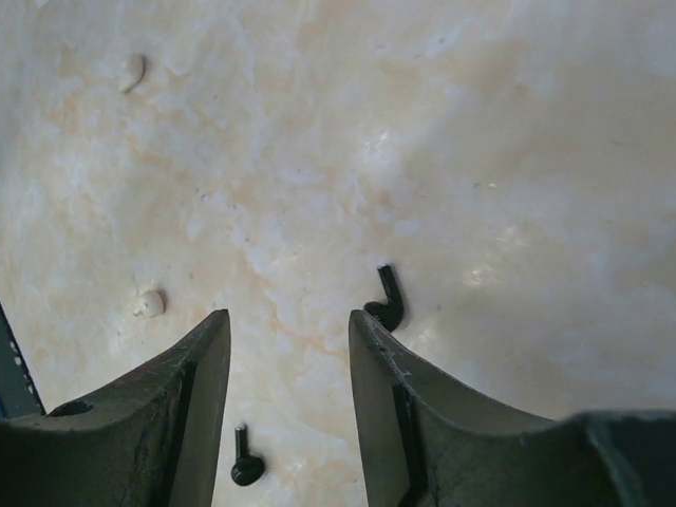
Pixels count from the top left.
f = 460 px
Tell me how far into the scene the spot at pixel column 174, row 83 sits, measured from the camera. Answer in a sentence.

The spot at pixel column 174, row 83 lies at roughly 11.7 inches from the camera.

Distance of the spot at pixel column 147, row 449 from the lens? Answer in a sentence.

The camera depth at the spot at pixel column 147, row 449 is 2.4 inches.

How far away from the viewer does the spot at pixel column 54, row 339 sit? Answer in a sentence.

From the viewpoint of this photo, the spot at pixel column 54, row 339 is 14.7 inches away.

Which one's further back, the spot at pixel column 179, row 336 or the spot at pixel column 618, row 280? Answer in a sentence.

Of the spot at pixel column 179, row 336 and the spot at pixel column 618, row 280, the one farther from the camera is the spot at pixel column 179, row 336.

Quick one: depth of the spot at pixel column 216, row 24? Answer in a sentence.

The z-distance from the camera to the spot at pixel column 216, row 24 is 10.9 inches.

distance camera the spot at pixel column 338, row 39
Answer in a sentence.

The photo places the spot at pixel column 338, row 39 at a depth of 9.1 inches.

Between the spot at pixel column 174, row 83 and the spot at pixel column 618, row 280, what's the distance? Answer in a sentence.

The direct distance between the spot at pixel column 174, row 83 and the spot at pixel column 618, row 280 works out to 10.8 inches.

